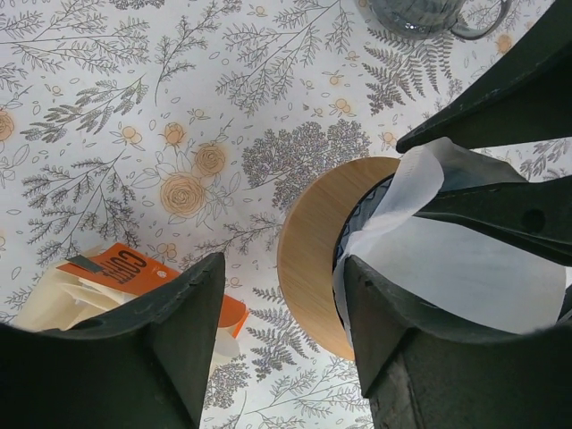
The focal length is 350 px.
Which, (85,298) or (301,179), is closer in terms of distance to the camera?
(85,298)

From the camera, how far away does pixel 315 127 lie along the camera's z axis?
344 mm

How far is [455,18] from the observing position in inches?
13.66

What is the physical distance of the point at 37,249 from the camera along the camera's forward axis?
0.293m

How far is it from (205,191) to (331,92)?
159 millimetres

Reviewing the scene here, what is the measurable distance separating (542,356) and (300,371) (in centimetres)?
33.1

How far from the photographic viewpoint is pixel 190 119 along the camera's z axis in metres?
0.319

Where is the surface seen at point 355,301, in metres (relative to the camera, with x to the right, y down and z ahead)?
(0.025, 0.030, 0.126)

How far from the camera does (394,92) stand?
1.186 feet

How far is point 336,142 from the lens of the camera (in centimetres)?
34.8

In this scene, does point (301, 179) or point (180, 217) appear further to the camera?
point (301, 179)

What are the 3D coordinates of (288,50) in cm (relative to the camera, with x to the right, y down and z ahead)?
(0.1, -16.3, 33.8)

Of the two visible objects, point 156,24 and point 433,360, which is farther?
point 156,24

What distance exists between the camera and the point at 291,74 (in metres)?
0.339

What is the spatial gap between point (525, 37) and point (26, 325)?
0.858 ft

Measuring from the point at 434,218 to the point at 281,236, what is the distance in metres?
0.080

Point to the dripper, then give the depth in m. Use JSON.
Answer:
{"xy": [308, 242], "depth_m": 0.193}

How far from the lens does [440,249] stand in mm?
159
